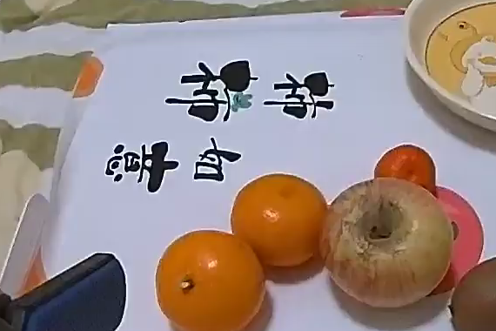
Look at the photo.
Hit the apple from its right side, as seen in the image: would it move toward the picture's middle?
Yes
If you kept only the pixel columns with index above width / 2, would the apple still be visible?
Yes
